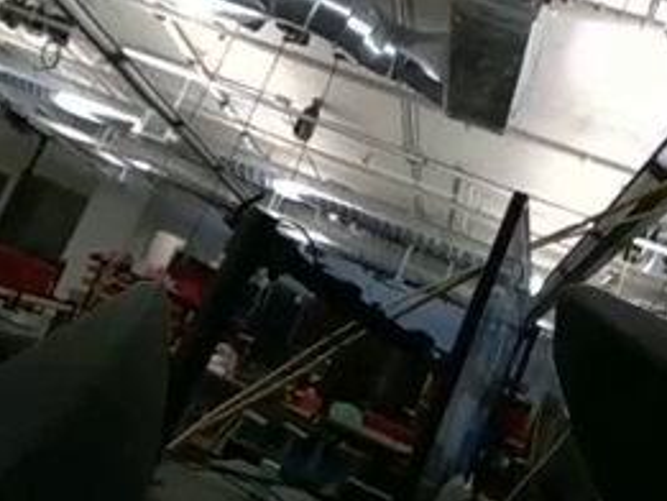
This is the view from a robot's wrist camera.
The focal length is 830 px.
Question: Please tell me the depth of the spot at 213,139 as seen from the camera.
Answer: 4.84 metres

Question: Tell me how much more distant the spot at 167,190 is than the spot at 612,466.
Answer: 4.68 metres

Question: How far off is the ceiling near 361,146 from the spot at 267,180?
Answer: 0.64 metres

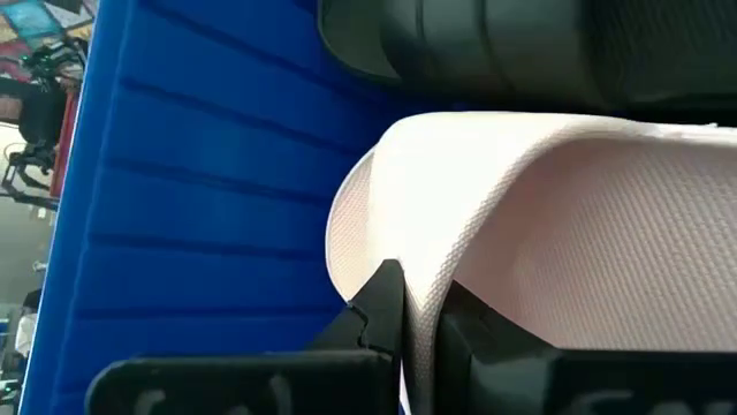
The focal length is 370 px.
Question: Please tell me the depth of the spot at 92,216 as seen from the camera.
Answer: 0.15 metres

Question: Tell me how much more distant the spot at 165,242 is than the spot at 707,208.
Answer: 0.06 metres

Question: How far off is the spot at 165,242 from the spot at 572,227?
Answer: 0.16 metres

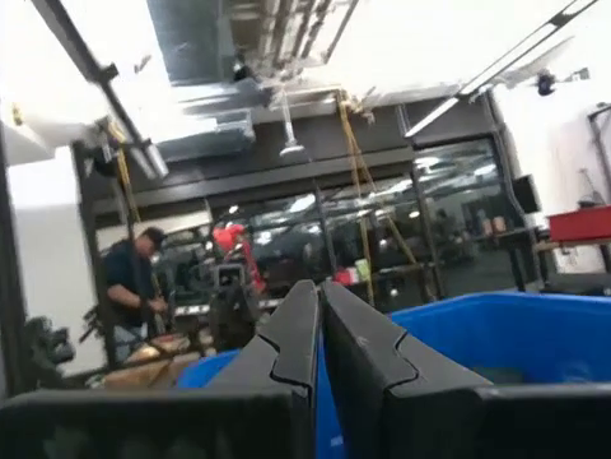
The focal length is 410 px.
Question: Please tell me the depth of the spot at 246,186 as seen from the camera.
Answer: 5.59 metres

Question: Tell me how much more distant the spot at 550,75 is than the spot at 586,250.
Answer: 1.60 metres

Question: How far off is the spot at 550,75 from the spot at 434,205?
Answer: 2.12 metres

